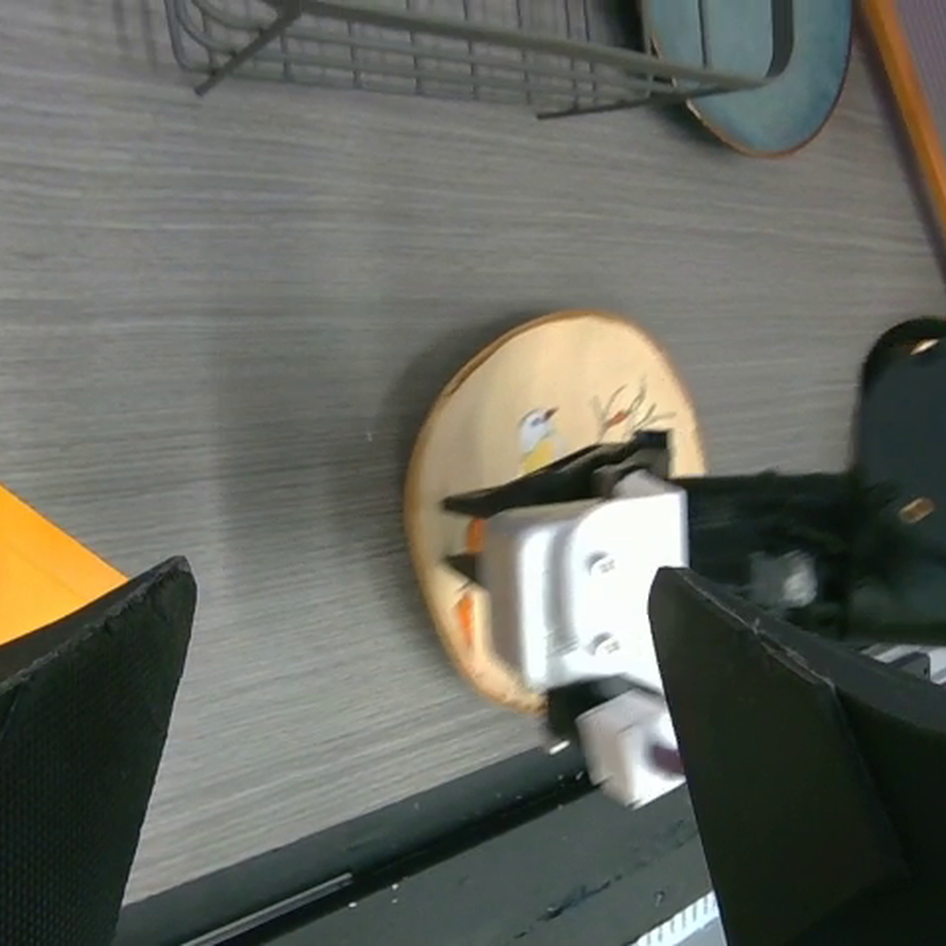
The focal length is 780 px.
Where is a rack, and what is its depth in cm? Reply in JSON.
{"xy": [519, 38], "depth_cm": 25.0}
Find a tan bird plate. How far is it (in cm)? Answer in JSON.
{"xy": [568, 383], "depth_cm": 38.5}
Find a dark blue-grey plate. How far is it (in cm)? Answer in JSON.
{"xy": [773, 119], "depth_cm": 47.3}
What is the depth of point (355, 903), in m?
0.35
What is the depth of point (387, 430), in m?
0.35
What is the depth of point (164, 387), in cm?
29.4
